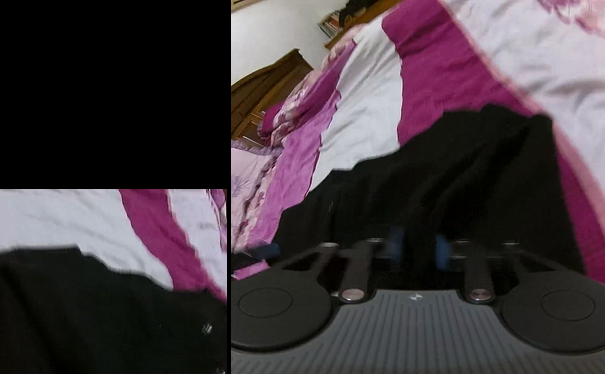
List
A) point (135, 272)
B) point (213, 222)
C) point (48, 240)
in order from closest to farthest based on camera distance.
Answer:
point (48, 240)
point (135, 272)
point (213, 222)

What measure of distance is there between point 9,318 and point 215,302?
1.128ft

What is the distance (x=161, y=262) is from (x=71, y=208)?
0.183 meters

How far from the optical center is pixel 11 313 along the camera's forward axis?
0.560 feet

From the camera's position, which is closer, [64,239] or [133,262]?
[64,239]

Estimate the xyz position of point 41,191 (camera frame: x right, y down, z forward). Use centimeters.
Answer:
(-12.1, -15.5, 38.8)

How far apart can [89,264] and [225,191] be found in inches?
95.79

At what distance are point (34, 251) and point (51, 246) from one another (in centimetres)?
3.6

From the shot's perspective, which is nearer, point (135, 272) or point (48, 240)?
point (48, 240)

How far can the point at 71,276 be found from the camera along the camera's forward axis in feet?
0.800

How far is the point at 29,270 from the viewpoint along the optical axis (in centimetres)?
19.7

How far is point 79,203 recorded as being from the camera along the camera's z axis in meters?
0.423

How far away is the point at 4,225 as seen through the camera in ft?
0.917

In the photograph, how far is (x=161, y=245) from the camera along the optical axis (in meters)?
0.495

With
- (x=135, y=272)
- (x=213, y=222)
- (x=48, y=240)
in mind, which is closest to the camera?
(x=48, y=240)

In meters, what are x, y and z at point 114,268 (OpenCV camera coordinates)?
(0.001, -0.018, 0.333)

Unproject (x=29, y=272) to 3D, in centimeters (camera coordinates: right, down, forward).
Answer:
(-6.9, -0.9, 19.6)

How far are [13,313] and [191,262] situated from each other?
435 millimetres

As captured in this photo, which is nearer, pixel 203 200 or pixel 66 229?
pixel 66 229

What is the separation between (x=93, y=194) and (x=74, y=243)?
19.5 centimetres

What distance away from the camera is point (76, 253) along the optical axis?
29.3 centimetres

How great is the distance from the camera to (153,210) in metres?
0.590

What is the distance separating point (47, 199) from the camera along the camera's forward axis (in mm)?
381
